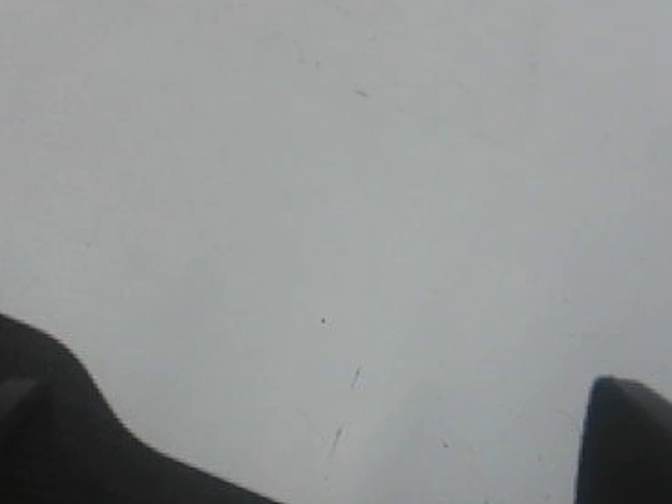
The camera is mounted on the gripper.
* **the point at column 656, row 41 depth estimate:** 39.6 centimetres
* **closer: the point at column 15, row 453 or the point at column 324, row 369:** The point at column 15, row 453
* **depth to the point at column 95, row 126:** 37.1 centimetres
